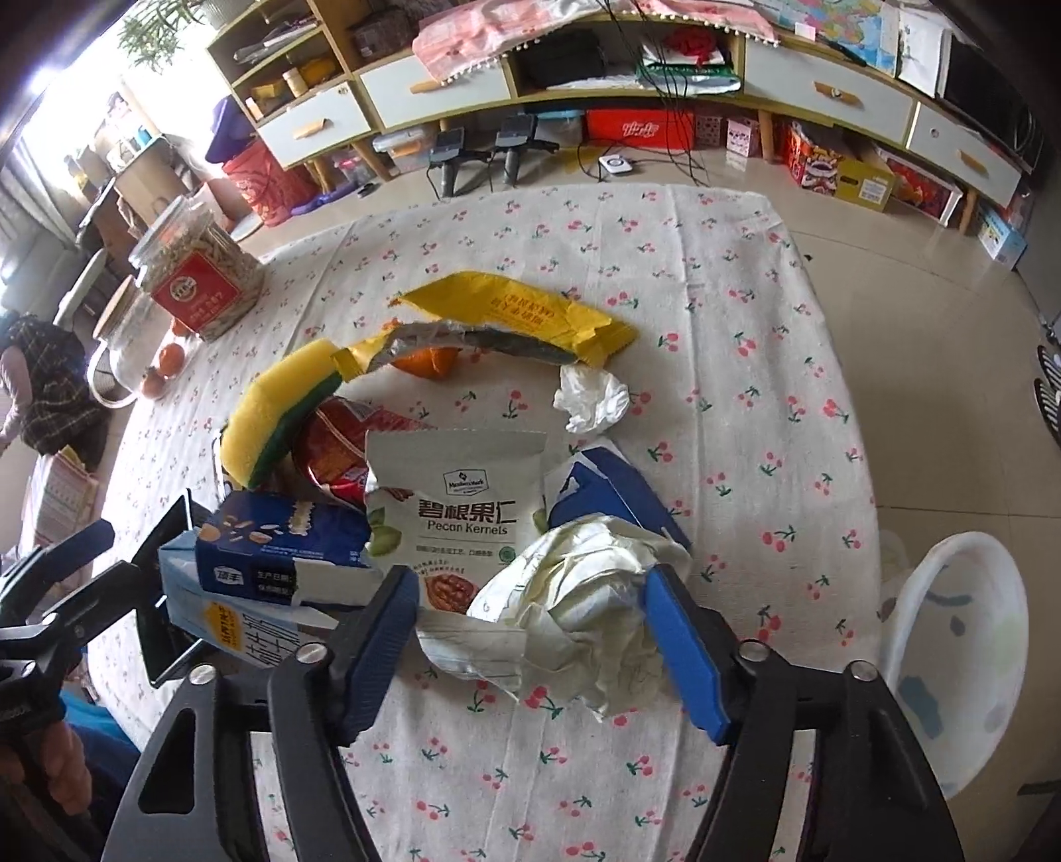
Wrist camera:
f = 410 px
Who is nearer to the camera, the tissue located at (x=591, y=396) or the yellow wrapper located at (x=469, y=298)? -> the tissue
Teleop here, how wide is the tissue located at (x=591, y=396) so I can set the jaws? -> 3.6 cm
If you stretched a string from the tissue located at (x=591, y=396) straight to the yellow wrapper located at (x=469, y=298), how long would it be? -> 9.6 cm
